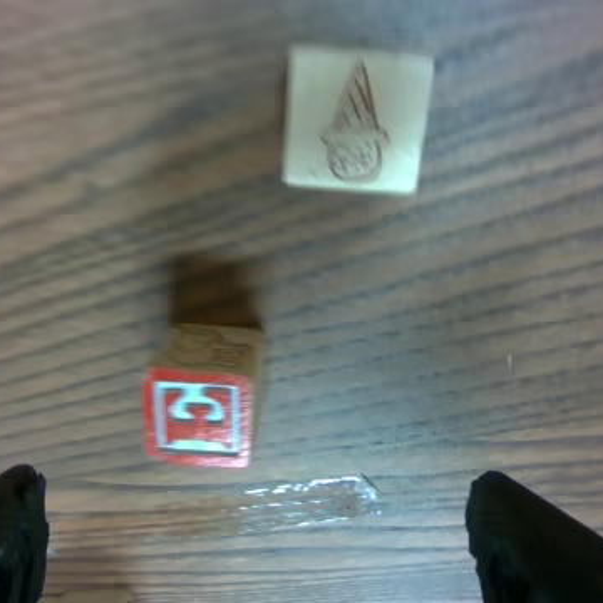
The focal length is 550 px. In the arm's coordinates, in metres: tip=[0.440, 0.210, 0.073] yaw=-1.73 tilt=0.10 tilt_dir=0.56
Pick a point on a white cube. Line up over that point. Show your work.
White cube: pixel (359, 101)
Spot straight below the gripper: (287, 323)
Gap right in the picture ~ 0.016 m
Gap up in the picture ~ 0.064 m
Picture right, in the arm's axes = (cos(yaw), sin(yaw)) = (cos(-1.73), sin(-1.73)) = (-0.159, -0.987)
Picture up, in the arm's axes = (-sin(yaw), cos(yaw)) = (0.987, -0.159)
Move = gap right * picture right + gap up * picture up = 0.016 * (-0.159, -0.987) + 0.064 * (0.987, -0.159) = (0.061, -0.026) m
Target = tip + move = (0.440, 0.210) + (0.061, -0.026) = (0.501, 0.184) m
Length of the move = sqrt(0.061**2 + (-0.026)**2) = 0.066 m
Lined up to begin with (within 0.02 m)? 0.066 >= 0.02, so no
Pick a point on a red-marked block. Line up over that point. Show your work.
Red-marked block: pixel (201, 377)
Spot straight below the gripper: (287, 323)
Gap right in the picture ~ -0.022 m
Gap up in the picture ~ -0.004 m
Picture right, in the arm's axes = (cos(yaw), sin(yaw)) = (cos(-1.73), sin(-1.73)) = (-0.159, -0.987)
Picture up, in the arm's axes = (-sin(yaw), cos(yaw)) = (0.987, -0.159)
Move = gap right * picture right + gap up * picture up = -0.022 * (-0.159, -0.987) + (-0.004) * (0.987, -0.159) = (0.000, 0.022) m
Target = tip + move = (0.440, 0.210) + (0.000, 0.022) = (0.440, 0.232) m
Length of the move = sqrt(0.000**2 + 0.022**2) = 0.022 m
Lined up to begin with (within 0.02 m)? 0.022 >= 0.02, so no
